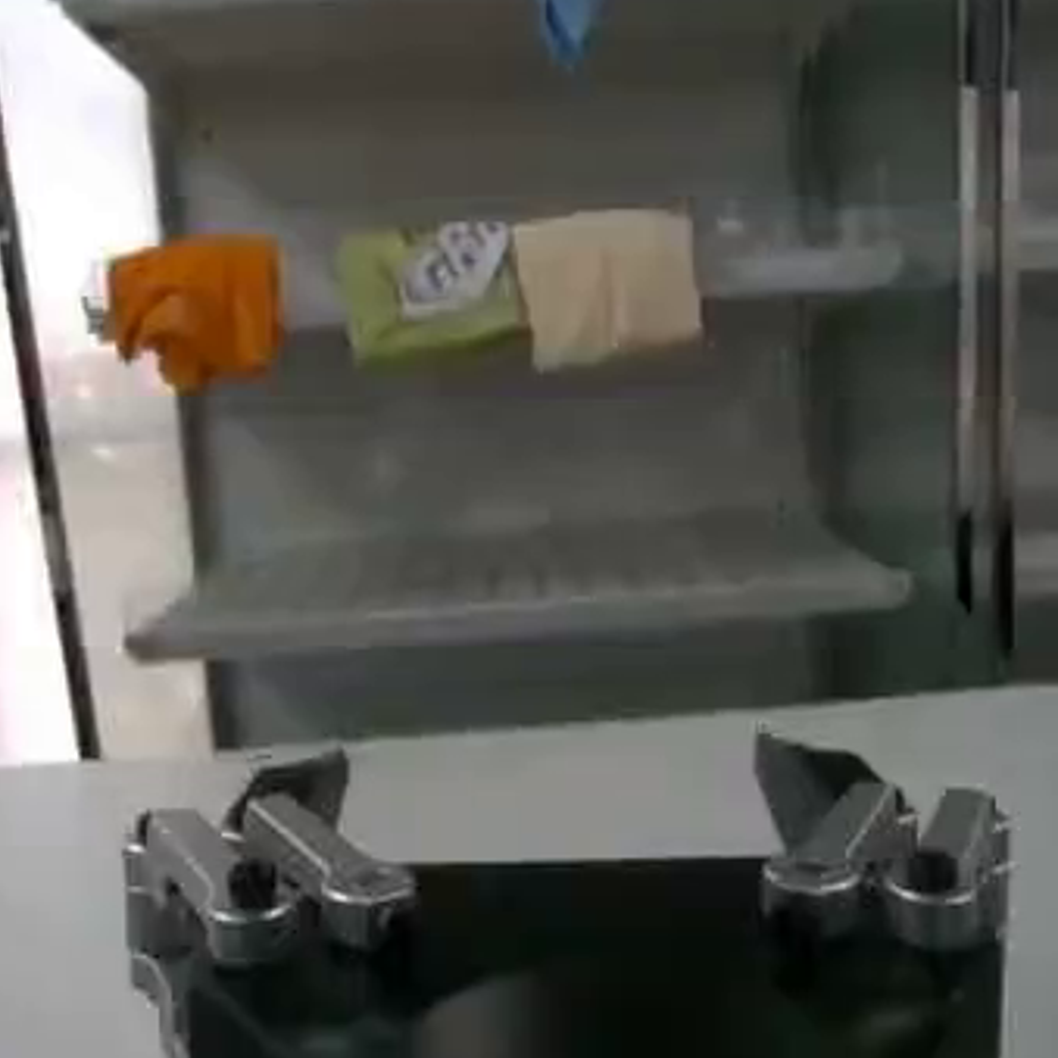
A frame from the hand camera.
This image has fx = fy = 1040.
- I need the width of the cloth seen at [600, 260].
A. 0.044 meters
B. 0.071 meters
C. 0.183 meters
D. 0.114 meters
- C.
